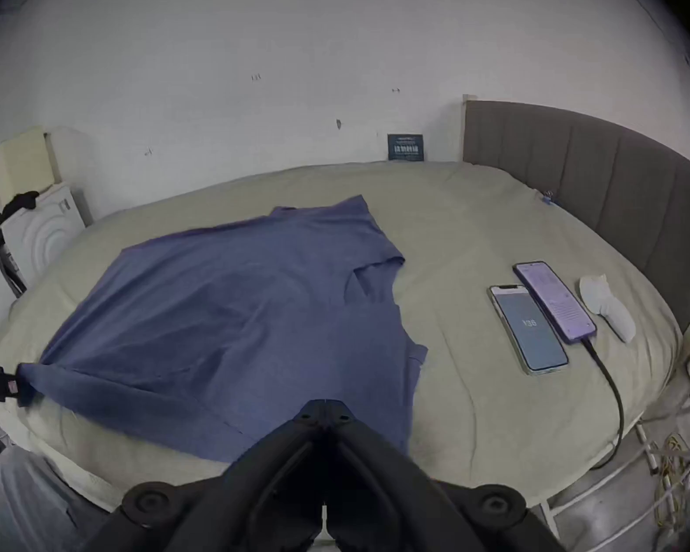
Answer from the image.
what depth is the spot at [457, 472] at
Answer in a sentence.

The distance between the lens and the spot at [457, 472] is 0.147m.

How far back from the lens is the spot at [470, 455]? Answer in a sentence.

The picture puts the spot at [470, 455] at a depth of 0.158m.

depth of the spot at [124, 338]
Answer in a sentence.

The picture puts the spot at [124, 338] at a depth of 0.256m.

